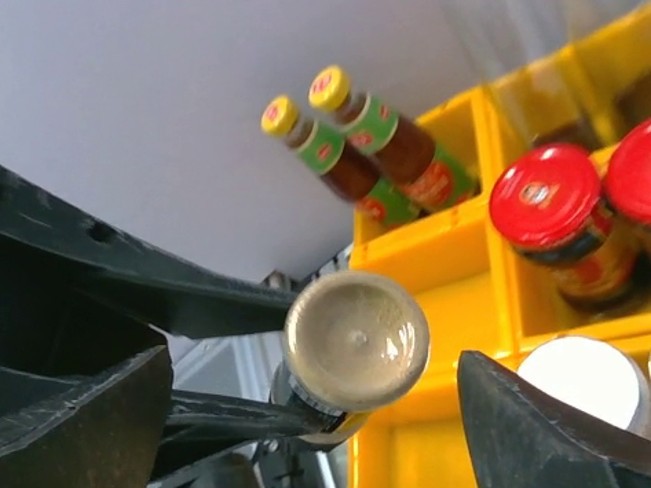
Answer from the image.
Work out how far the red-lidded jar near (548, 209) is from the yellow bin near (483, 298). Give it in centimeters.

16.8

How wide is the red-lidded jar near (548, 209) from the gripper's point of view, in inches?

2.0

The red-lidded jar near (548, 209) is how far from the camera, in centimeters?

30.4

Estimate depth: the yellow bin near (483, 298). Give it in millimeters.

463

